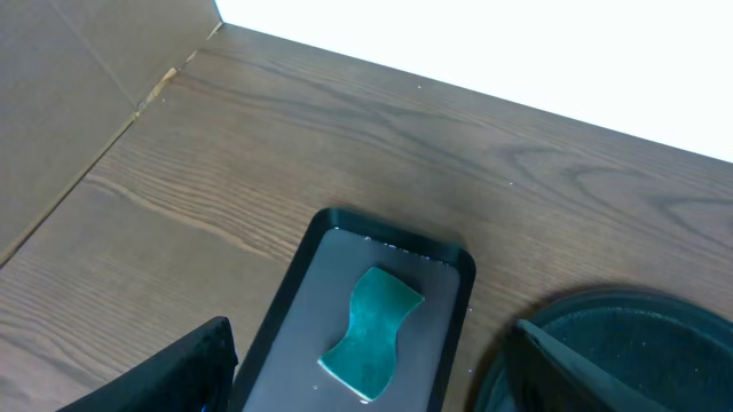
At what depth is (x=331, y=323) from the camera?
0.404 m

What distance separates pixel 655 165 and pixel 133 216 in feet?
2.272

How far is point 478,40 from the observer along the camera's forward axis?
0.489 metres

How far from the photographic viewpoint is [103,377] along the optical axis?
382 mm

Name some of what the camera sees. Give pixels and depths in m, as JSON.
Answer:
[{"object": "cardboard wall", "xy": [69, 93], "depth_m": 0.452}]

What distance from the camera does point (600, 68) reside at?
1.492 feet

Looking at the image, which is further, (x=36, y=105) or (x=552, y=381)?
(x=36, y=105)

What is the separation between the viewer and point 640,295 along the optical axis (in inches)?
15.95

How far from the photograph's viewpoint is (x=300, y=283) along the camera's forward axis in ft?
1.395

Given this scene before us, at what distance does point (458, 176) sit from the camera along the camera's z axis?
0.494 metres

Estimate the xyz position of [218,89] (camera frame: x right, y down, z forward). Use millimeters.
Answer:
(-235, -181, 575)

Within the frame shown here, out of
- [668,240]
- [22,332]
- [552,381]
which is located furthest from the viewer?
[668,240]

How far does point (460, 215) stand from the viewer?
1.532 ft

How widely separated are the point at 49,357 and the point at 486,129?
59.1 cm

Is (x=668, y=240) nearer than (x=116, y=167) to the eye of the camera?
Yes

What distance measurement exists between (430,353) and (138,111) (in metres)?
0.529

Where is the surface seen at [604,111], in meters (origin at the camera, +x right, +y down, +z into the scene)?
(0.321, -0.130, 0.505)

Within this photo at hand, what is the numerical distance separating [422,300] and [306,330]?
129 millimetres
